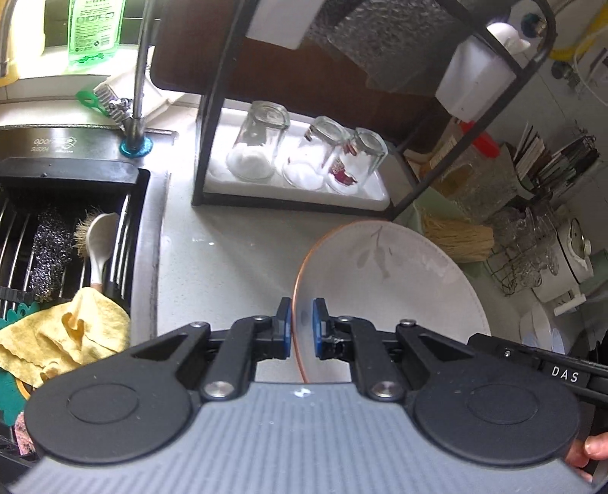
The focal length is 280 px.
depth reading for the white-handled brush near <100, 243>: 11 inches.
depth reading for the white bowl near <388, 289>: 9 inches.
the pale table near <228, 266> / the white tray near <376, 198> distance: 10 inches.
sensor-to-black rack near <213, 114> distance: 8 inches.
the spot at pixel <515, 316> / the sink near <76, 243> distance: 31 inches.
